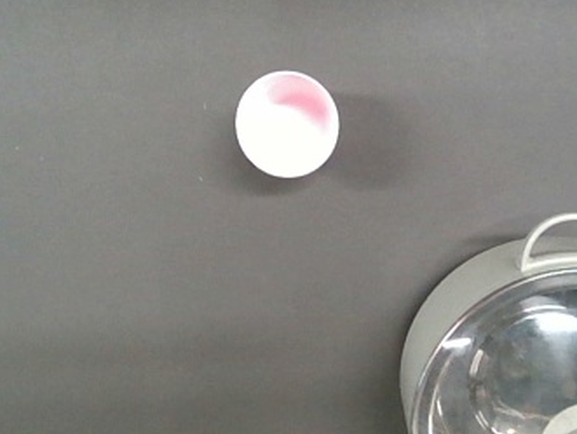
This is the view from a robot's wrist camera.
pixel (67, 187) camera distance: 615 millimetres.
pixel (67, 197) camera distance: 616 millimetres.
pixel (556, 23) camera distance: 548 millimetres.
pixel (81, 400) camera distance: 639 millimetres.
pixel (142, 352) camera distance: 626 millimetres.
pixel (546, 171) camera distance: 564 millimetres.
